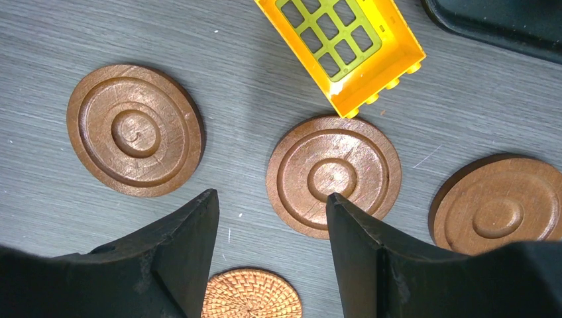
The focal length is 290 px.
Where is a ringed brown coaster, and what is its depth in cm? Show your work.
Pixel: (135, 125)
Endpoints: (68, 130), (203, 130)
Size in the image = 203 - 68 = 135 px
Real size ≈ 10.9 cm
Depth = focal length × real size / size in the image = 290 × 10.9 / 135 = 23.4 cm
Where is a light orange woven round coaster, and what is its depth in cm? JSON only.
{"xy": [246, 294], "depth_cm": 28.6}
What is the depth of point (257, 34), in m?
0.206
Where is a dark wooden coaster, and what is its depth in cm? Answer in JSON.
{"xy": [494, 209], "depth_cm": 24.0}
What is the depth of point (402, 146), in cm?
23.1
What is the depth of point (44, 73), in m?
0.223
